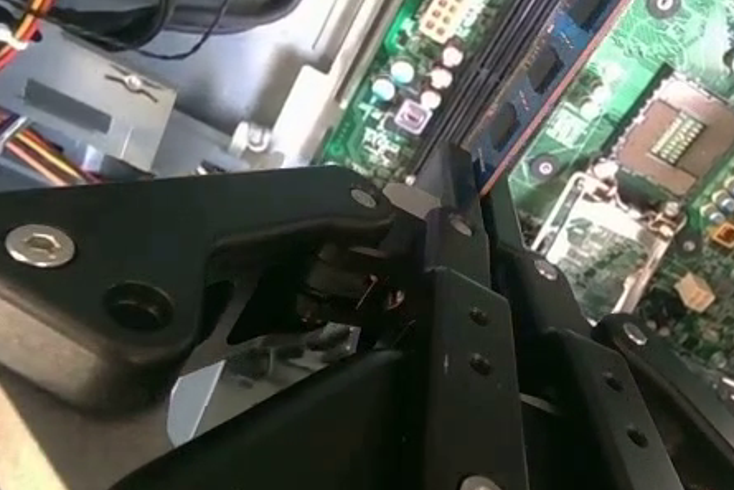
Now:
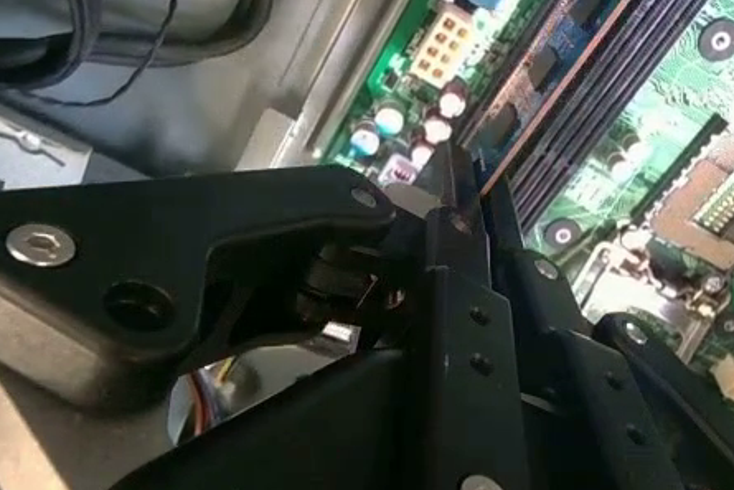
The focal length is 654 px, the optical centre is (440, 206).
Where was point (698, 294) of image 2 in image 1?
[659, 216]
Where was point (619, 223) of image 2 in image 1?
[591, 156]
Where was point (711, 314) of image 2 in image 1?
[671, 233]
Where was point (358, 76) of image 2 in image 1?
[378, 36]
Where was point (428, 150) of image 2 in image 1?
[433, 95]
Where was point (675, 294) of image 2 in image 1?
[639, 216]
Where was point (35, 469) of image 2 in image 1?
on the gripper
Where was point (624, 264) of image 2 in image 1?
[596, 191]
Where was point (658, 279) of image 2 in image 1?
[625, 203]
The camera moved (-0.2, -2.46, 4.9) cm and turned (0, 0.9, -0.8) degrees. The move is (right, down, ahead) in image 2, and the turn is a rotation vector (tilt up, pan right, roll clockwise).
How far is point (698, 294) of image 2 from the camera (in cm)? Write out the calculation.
Same point in image 1: (659, 216)
Lens distortion: small
Without the rotation = (659, 216) rotated by (0, -0.9, 0.8) degrees = (647, 219)
Disparity in y = 219 - 294 = -75 px
Pixels from centre = 219 - 206 = 13 px
Depth = (focal length × move down - pixels from centre × move ahead) / disparity = (654 × (-2.46) - 13 × 4.9) / (-75) = (-1608.84 - 63.7) / (-75) = -1672.54 / (-75) = 22.3 cm
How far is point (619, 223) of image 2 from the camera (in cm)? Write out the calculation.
Same point in image 1: (591, 156)
Lens distortion: small
Without the rotation = (591, 156) rotated by (0, -0.9, 0.8) degrees = (581, 158)
Disparity in y = 158 - 223 = -65 px
Pixels from centre = 158 - 206 = -48 px
Depth = (focal length × move down - pixels from centre × move ahead) / disparity = (654 × (-2.46) - (-48) × 4.9) / (-65) = (-1608.84 - (-235.2)) / (-65) = -1373.64 / (-65) = 21.1 cm
